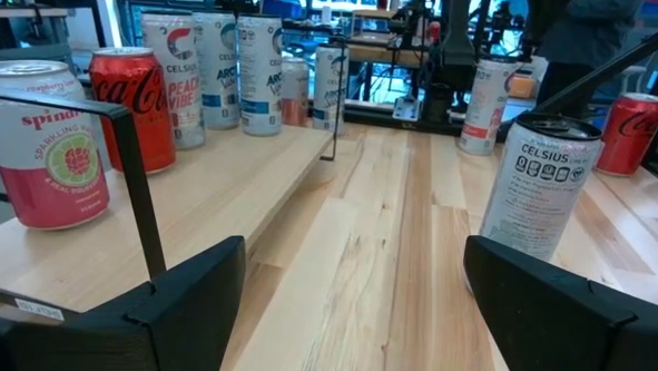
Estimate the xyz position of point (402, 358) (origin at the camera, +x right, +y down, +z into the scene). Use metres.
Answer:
(0.053, 0.125, 0.258)

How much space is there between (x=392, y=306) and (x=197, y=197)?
0.208 m

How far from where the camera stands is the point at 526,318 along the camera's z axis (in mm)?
80

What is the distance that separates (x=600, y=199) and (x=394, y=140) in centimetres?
32.4

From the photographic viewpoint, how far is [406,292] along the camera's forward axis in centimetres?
31.8

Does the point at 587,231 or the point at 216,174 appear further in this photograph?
the point at 587,231

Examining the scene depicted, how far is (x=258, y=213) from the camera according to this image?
13.14 inches

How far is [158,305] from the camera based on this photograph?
64 mm

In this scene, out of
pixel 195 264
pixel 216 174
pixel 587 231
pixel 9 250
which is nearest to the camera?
pixel 195 264

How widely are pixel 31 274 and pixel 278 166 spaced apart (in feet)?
0.825

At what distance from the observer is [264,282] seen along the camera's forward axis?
1.034ft

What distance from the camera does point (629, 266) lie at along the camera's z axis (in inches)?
14.90

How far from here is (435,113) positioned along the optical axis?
2.327 feet

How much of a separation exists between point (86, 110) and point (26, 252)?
0.612ft

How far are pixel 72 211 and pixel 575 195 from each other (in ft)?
1.227

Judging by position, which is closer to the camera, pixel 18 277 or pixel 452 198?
pixel 18 277

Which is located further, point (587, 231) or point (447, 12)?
point (447, 12)

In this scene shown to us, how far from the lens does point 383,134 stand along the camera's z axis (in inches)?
27.61

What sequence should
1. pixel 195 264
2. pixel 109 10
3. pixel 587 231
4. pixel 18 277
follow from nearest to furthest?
1. pixel 195 264
2. pixel 18 277
3. pixel 587 231
4. pixel 109 10

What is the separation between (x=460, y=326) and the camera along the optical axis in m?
0.288

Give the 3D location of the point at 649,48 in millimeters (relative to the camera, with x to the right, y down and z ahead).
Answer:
(561, -239, 637)

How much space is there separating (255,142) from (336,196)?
0.444 ft

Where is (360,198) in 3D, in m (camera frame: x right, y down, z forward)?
(0.040, 0.017, 0.464)
